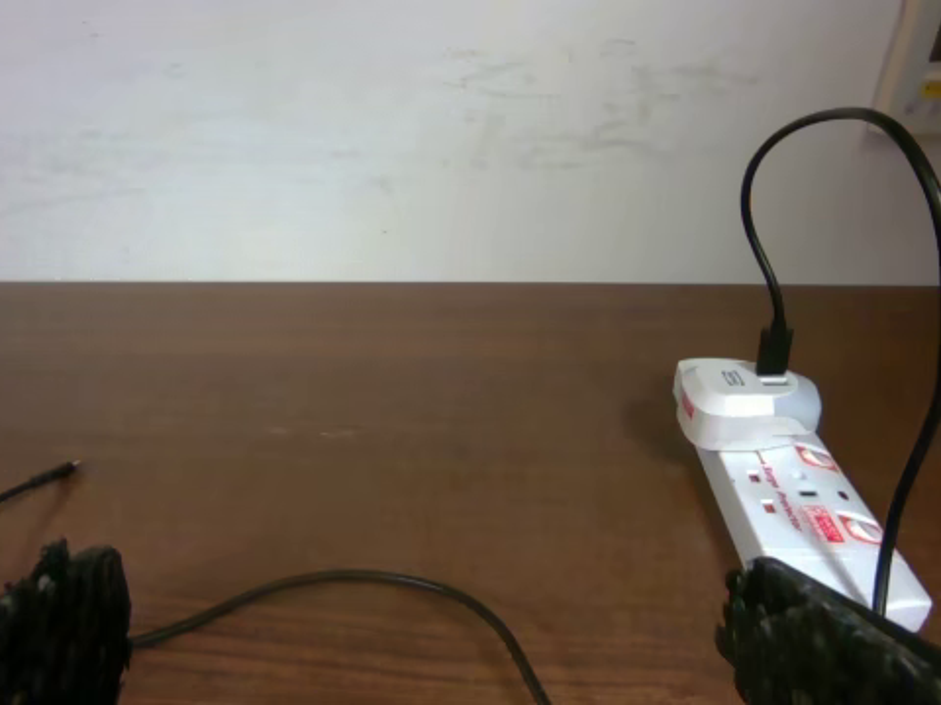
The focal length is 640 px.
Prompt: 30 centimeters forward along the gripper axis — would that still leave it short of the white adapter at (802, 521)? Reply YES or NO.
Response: NO

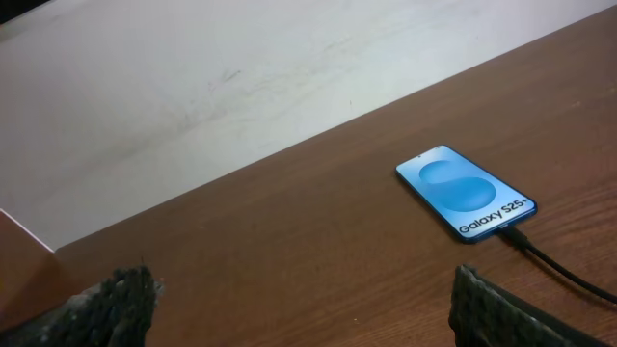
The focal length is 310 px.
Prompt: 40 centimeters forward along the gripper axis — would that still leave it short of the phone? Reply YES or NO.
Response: NO

